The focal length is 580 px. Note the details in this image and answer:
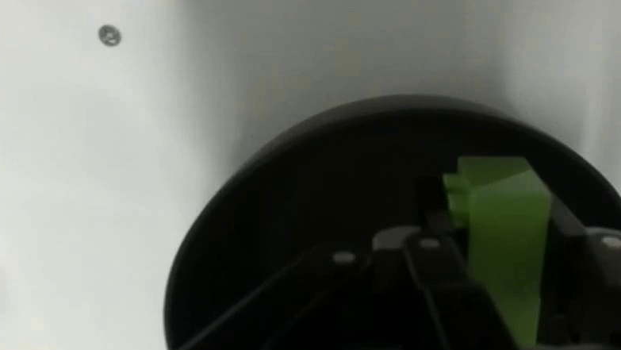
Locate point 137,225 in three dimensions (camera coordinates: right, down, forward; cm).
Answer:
(-7.5, 2.2, 26.6)

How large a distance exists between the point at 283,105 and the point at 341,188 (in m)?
0.041

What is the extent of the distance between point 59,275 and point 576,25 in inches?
9.80

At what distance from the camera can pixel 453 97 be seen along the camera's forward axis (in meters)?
0.235

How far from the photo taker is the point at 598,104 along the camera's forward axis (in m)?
0.235

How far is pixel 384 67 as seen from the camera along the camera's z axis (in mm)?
232

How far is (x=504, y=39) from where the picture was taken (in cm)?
22.6

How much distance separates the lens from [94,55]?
0.235m

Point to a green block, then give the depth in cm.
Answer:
[508, 240], 13.8 cm

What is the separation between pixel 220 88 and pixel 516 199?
13.9 centimetres

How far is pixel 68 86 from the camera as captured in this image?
9.49 inches

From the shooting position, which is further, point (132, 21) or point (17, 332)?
point (17, 332)

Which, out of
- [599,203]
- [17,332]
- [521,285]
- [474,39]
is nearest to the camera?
[521,285]

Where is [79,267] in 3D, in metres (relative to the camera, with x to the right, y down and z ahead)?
(-0.103, 0.042, 0.276)

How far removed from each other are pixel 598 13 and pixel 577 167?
0.080 meters

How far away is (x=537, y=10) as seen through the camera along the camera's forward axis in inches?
8.71

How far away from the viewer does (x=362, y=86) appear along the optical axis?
236 mm
